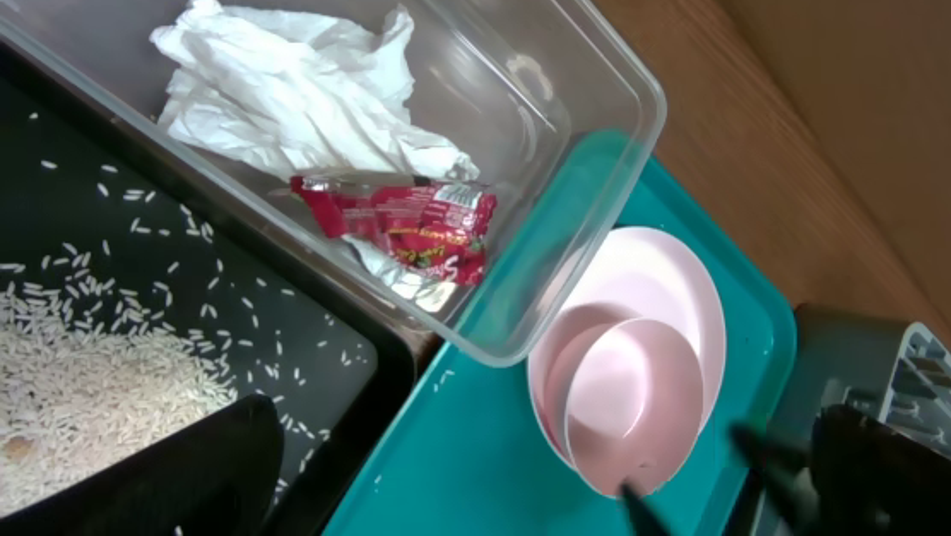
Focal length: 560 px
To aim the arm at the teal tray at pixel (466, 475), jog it 2.1 inches to the left and 9.0 inches down.
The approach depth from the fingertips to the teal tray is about 7.1 inches.
